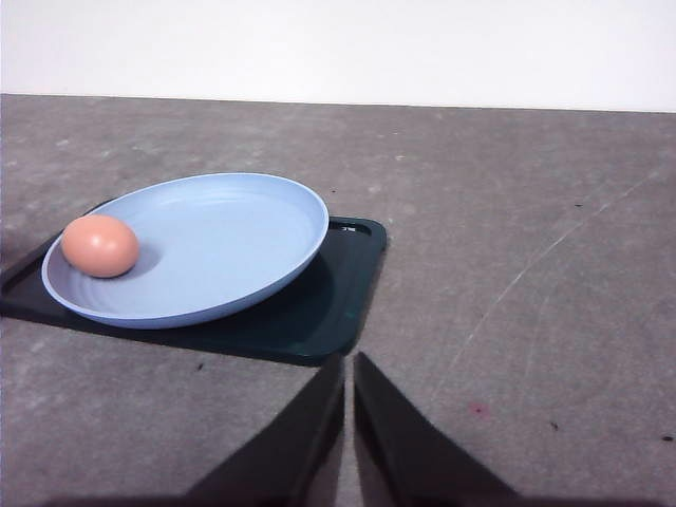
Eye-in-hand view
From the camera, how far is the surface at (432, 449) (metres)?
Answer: 0.077 metres
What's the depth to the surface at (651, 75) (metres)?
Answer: 0.626 metres
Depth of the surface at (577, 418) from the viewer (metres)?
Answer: 0.245 metres
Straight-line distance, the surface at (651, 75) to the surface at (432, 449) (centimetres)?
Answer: 72.0 centimetres
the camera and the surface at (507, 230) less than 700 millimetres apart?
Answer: Yes
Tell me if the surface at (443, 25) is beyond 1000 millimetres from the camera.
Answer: No
